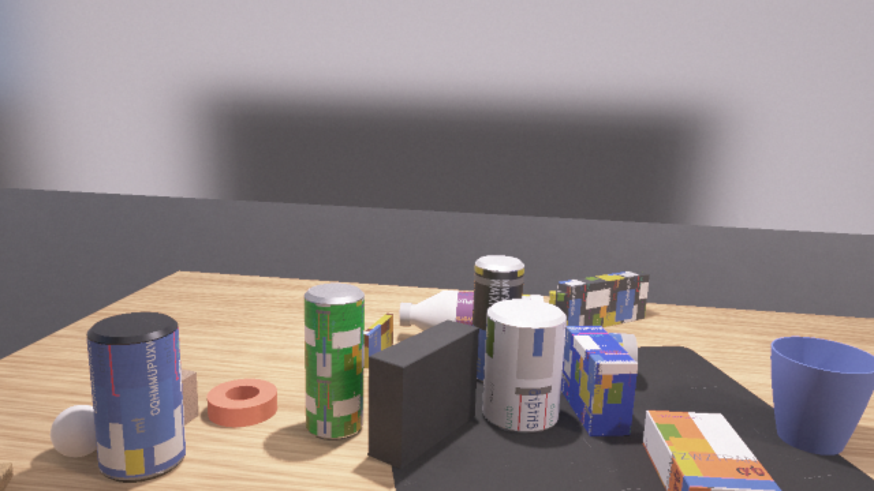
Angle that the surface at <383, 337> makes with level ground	90 deg
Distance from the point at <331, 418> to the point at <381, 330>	7.9 in
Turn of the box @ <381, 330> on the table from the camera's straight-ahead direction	16 deg
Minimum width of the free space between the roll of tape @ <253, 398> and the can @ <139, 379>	1.8 in
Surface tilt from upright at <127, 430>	0 deg
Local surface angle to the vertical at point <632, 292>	0 deg
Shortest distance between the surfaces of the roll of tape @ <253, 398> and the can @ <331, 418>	1.5 in
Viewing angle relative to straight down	77 deg
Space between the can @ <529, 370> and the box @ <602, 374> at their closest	0.8 in
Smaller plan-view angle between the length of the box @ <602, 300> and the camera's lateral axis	31 deg
